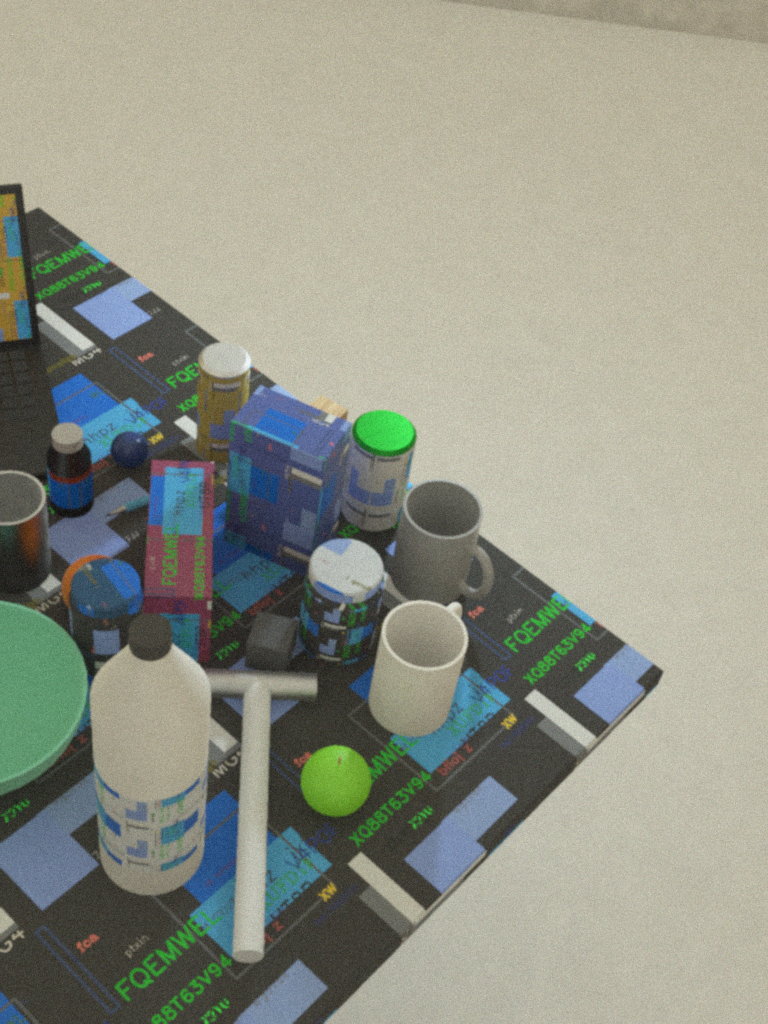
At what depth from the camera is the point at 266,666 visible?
1.32 meters

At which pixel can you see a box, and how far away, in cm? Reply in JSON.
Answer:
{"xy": [284, 478], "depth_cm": 132.3}

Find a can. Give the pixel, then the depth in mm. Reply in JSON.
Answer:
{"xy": [220, 397], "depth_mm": 1425}

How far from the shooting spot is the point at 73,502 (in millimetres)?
1409

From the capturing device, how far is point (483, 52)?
141.30 inches

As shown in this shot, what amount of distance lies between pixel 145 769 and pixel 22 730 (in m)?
0.28

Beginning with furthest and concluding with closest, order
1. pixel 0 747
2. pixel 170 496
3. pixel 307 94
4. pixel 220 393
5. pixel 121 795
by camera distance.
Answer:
pixel 307 94
pixel 220 393
pixel 170 496
pixel 0 747
pixel 121 795

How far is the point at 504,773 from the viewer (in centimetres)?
128.4

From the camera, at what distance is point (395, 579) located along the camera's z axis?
140.9 cm

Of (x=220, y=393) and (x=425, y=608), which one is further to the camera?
(x=220, y=393)

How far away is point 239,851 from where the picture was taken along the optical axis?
1178mm

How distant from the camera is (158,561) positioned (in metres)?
1.27

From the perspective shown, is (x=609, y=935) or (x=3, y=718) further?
(x=609, y=935)

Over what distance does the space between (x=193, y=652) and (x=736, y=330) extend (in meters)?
1.95

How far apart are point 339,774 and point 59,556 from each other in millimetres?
392

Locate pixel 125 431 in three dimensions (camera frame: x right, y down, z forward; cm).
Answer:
(-27.4, -8.5, 146.9)

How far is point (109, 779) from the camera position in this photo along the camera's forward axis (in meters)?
1.04

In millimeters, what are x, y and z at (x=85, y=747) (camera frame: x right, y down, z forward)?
(-269, 212, 1249)

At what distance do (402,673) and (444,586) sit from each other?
174mm
